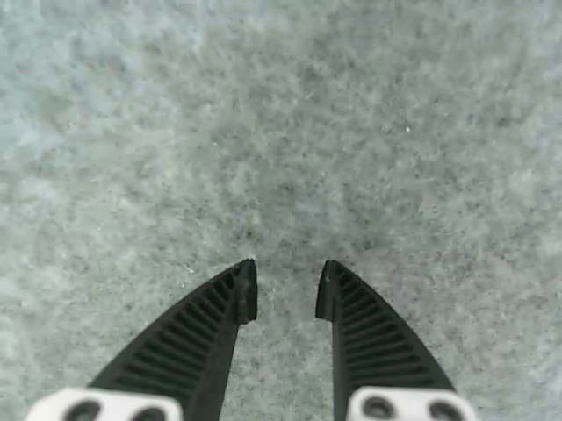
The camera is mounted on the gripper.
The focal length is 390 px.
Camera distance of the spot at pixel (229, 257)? 13.2 centimeters
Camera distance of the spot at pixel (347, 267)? 13.3 centimeters
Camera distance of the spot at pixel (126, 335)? 13.7 centimeters
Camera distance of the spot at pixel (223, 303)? 10.7 centimeters
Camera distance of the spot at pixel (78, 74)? 12.0 centimeters
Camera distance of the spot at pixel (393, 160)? 12.6 centimeters
